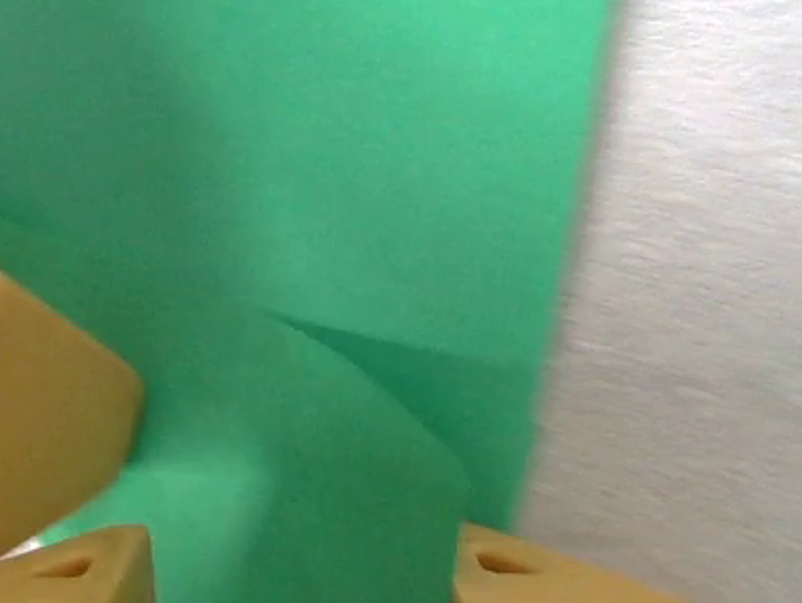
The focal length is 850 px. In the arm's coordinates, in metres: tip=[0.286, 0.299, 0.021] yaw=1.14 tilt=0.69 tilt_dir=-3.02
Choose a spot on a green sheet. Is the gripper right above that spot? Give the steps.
Green sheet: at (281, 16)
Where the gripper would land: (310, 548)
Gap right in the picture: about -0.004 m
Gap up in the picture: about 0.065 m
Picture right, in the arm's axes = (cos(yaw), sin(yaw)) = (cos(1.14), sin(1.14)) = (0.418, 0.909)
Picture up, in the arm's axes = (-sin(yaw), cos(yaw)) = (-0.909, 0.418)
Move = gap right * picture right + gap up * picture up = -0.004 * (0.418, 0.909) + 0.065 * (-0.909, 0.418) = (-0.061, 0.024) m
Goal = tip + move = (0.286, 0.299) + (-0.061, 0.024) = (0.225, 0.323) m
Length of the move = sqrt((-0.061)^2 + 0.024^2) = 0.066 m
Lined up (within 0.02 m)? 0.066 >= 0.02, so no
